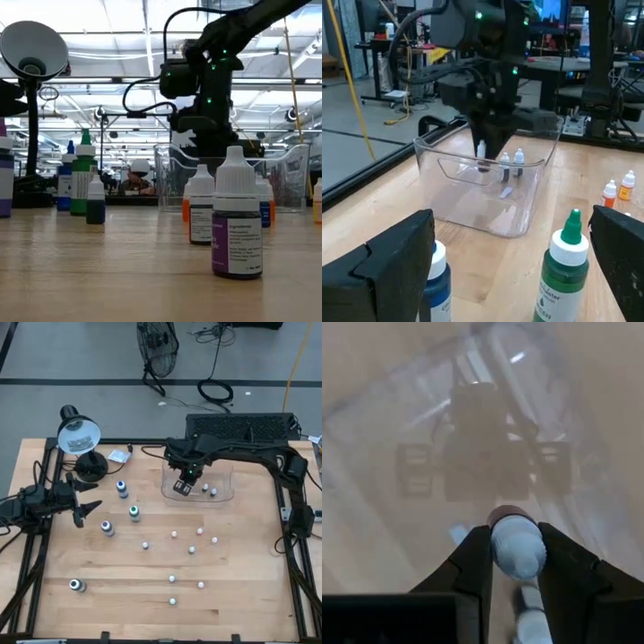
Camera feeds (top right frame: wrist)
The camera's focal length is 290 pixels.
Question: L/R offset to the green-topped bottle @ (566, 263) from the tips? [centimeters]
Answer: right by 5.0 centimeters

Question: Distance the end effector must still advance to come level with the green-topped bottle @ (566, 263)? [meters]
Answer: about 0.076 meters

